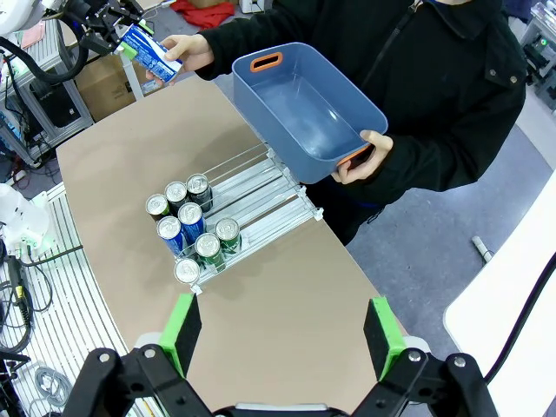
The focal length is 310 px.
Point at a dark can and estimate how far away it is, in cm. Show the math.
Position in the image: (200, 190)
Edge pixels: (189, 197), (211, 188)
Apparent size = √((211 - 189)² + (197 - 188)²) = 24 px
Actual size ≈ 5.4 cm
Distance = focal length · actual size / apparent size = 310 · 5.4 / 24 = 69.8 cm
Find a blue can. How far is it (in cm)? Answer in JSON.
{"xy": [168, 228], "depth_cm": 62.9}
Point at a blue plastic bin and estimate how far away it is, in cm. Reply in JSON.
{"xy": [307, 110], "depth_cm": 63.7}
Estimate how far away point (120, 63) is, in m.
1.708
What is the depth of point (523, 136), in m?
2.299
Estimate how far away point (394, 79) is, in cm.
56.6
